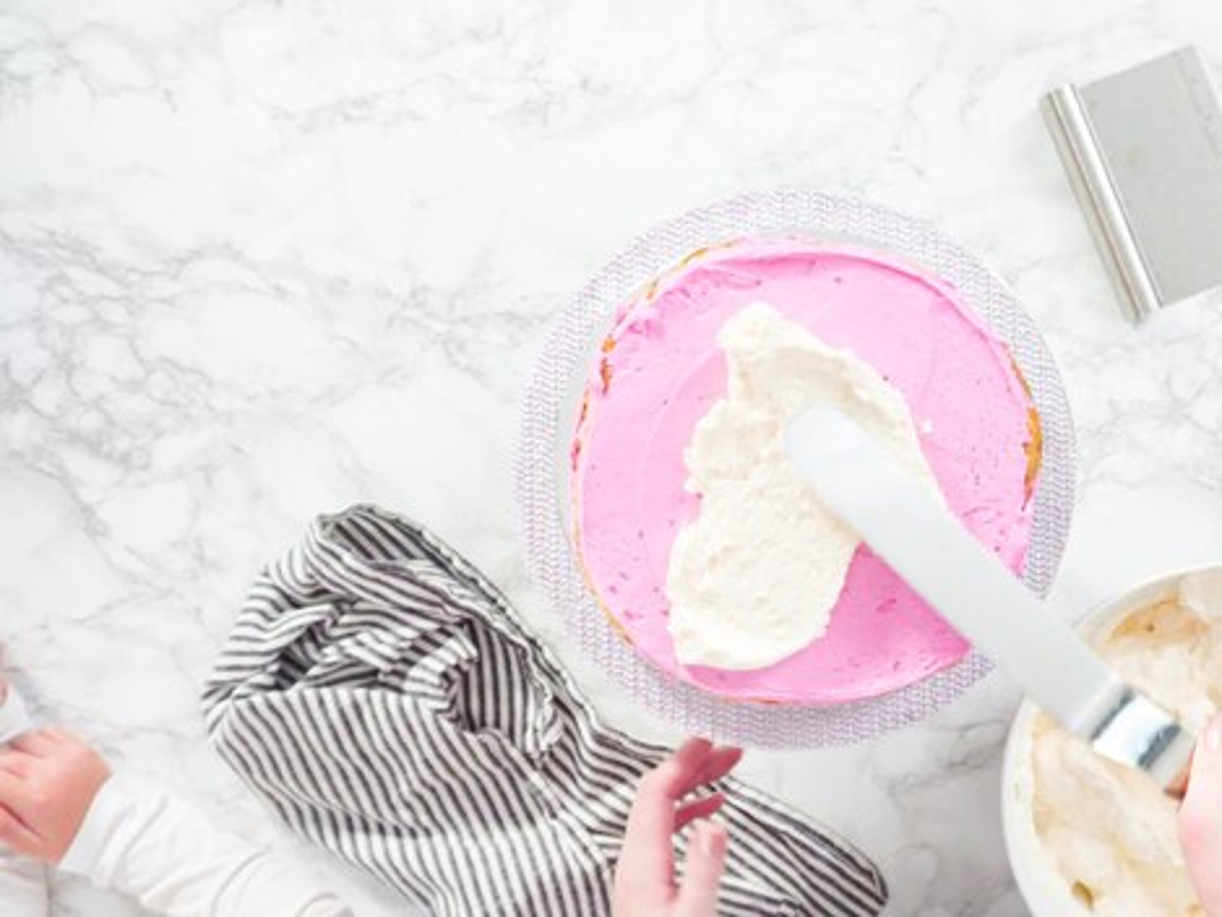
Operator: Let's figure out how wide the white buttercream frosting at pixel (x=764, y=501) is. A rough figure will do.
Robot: 116 millimeters.
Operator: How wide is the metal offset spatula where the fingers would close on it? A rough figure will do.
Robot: 33 millimeters.
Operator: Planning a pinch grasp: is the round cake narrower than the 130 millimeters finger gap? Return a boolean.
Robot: False
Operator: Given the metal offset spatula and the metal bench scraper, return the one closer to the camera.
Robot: The metal offset spatula.
